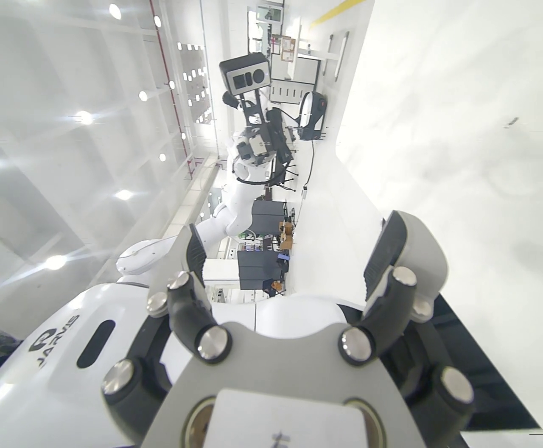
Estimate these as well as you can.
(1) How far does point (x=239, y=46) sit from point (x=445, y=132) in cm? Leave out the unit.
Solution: 814.9
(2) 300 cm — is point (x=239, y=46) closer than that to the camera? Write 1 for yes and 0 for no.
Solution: 0
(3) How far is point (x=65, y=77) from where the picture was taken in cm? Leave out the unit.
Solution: 369.0
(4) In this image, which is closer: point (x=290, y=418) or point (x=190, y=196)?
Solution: point (x=290, y=418)
